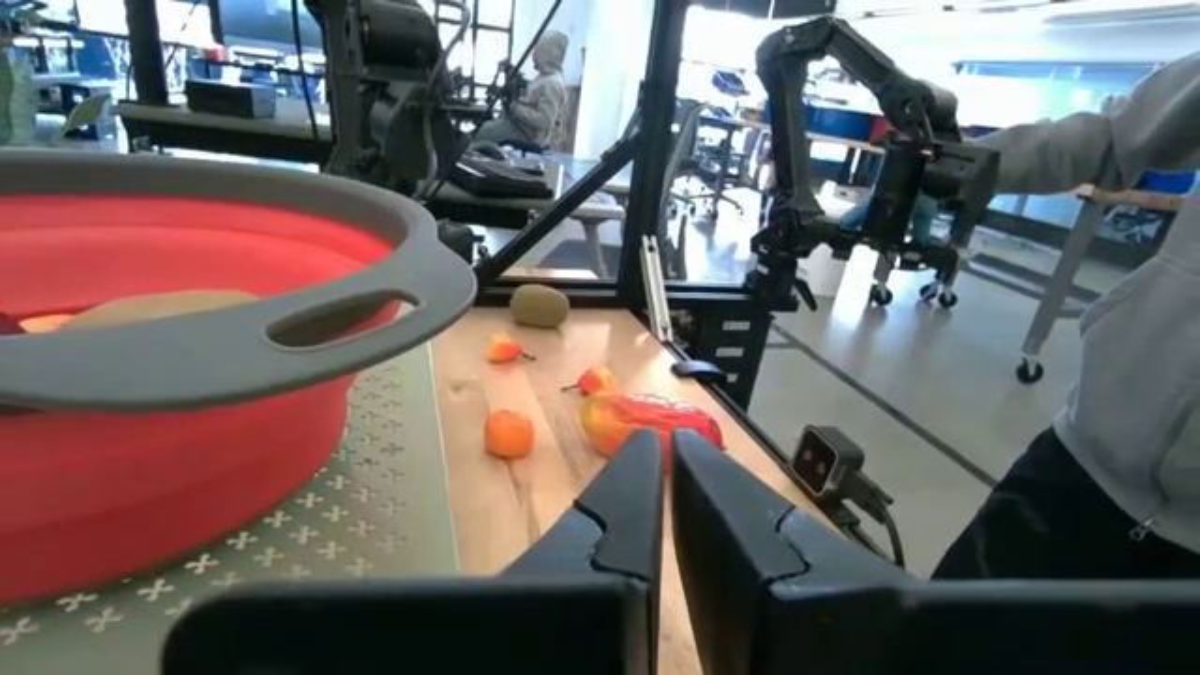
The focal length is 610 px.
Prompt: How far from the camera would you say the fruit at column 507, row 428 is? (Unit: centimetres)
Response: About 48.6 centimetres.

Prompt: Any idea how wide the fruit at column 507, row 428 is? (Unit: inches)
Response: Around 1.5 inches, I'd say.

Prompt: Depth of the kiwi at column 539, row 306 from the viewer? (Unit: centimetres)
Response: I'd estimate 73.9 centimetres.

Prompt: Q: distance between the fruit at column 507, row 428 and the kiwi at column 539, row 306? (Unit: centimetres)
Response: 27.7 centimetres or so.

